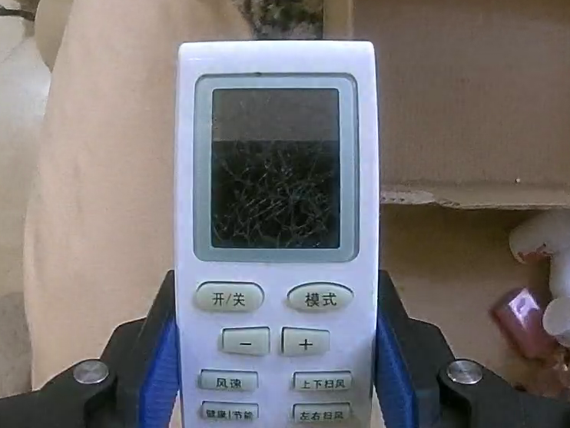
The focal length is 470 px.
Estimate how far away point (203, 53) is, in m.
0.098
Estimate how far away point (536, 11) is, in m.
0.307
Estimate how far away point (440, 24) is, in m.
0.308
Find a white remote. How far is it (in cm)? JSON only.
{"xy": [275, 122], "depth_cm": 9.7}
